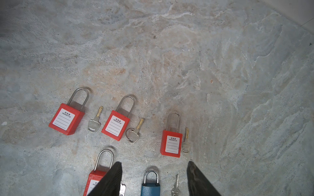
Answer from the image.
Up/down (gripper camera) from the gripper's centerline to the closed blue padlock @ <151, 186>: down
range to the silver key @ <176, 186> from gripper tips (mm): 187
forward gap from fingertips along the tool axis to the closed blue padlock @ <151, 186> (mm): 64
